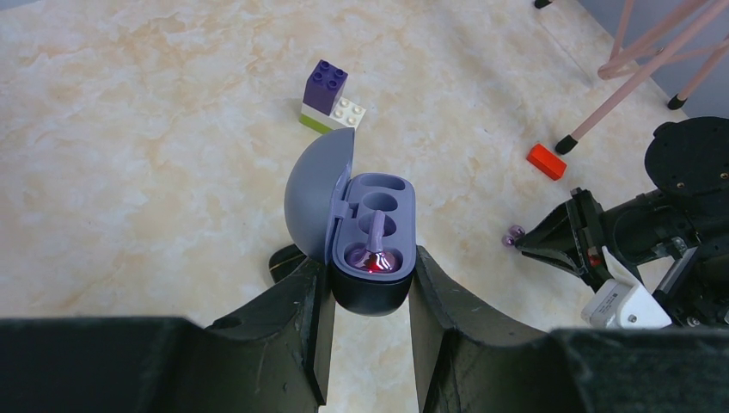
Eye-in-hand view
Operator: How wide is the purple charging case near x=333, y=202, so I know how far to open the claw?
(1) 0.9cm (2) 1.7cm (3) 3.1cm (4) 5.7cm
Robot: 4
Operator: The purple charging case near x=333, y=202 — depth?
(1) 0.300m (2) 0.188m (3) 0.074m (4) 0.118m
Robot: 4
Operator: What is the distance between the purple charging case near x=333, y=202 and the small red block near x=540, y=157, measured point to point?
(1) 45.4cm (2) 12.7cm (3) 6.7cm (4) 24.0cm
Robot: 1
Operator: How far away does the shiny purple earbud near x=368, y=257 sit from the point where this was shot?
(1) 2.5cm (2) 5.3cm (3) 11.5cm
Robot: 3
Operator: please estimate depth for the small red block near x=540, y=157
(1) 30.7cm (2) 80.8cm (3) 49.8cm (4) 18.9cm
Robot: 3
